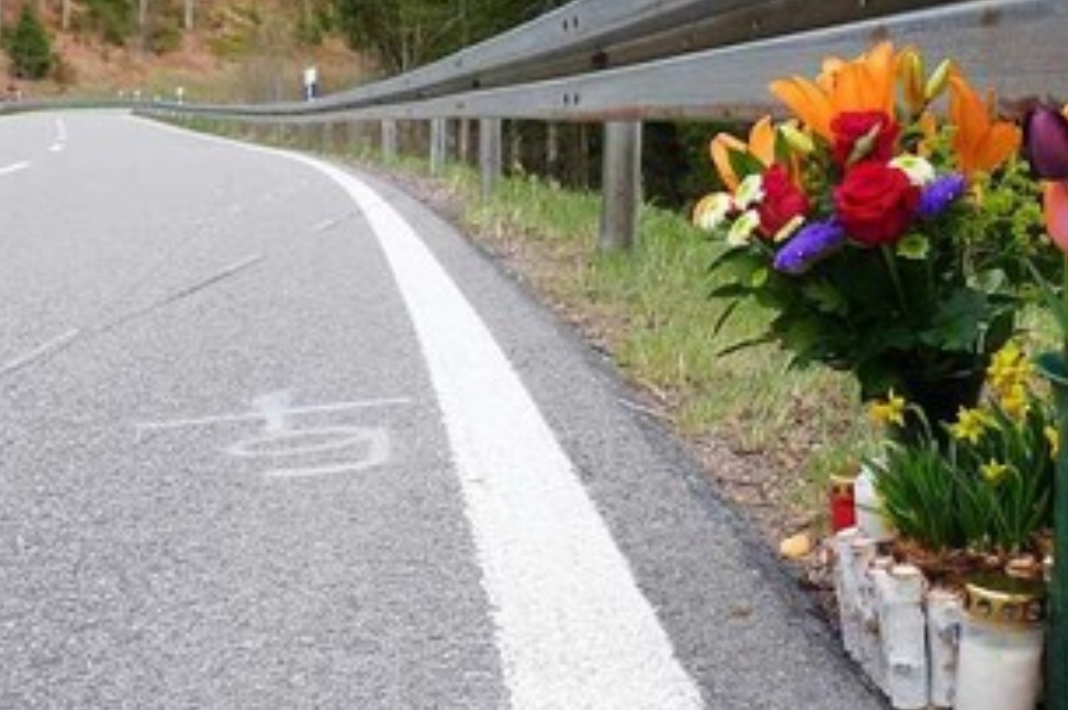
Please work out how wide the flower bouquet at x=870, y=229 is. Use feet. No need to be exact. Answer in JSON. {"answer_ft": 1}
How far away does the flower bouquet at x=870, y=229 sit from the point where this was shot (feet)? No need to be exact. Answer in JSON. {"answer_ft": 6}
